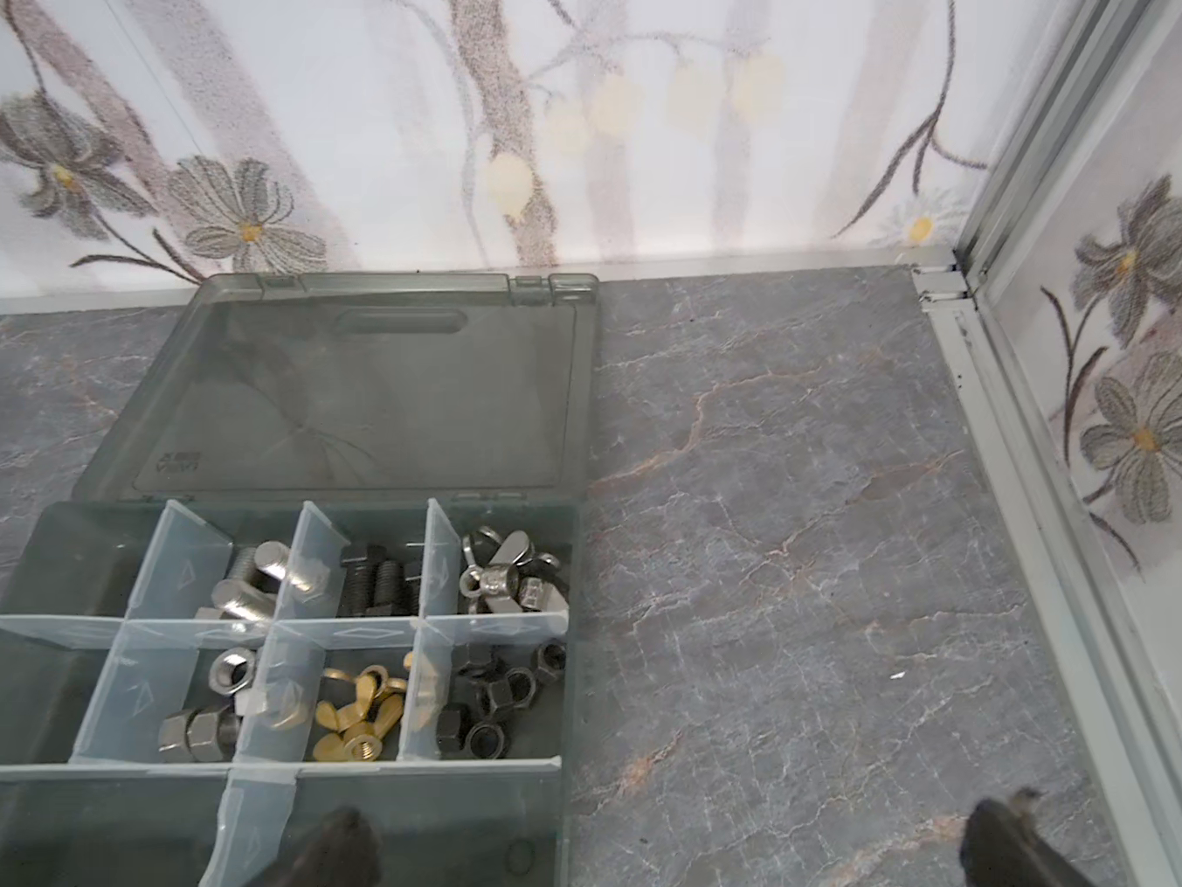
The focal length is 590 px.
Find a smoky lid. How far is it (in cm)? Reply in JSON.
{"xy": [364, 389], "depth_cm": 42.0}
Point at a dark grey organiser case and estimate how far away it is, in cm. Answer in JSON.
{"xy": [76, 854], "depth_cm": 29.6}
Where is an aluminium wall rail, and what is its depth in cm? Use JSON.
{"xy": [1072, 581], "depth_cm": 39.4}
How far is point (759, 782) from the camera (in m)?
0.320
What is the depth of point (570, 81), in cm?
40.2
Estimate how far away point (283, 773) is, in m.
0.294
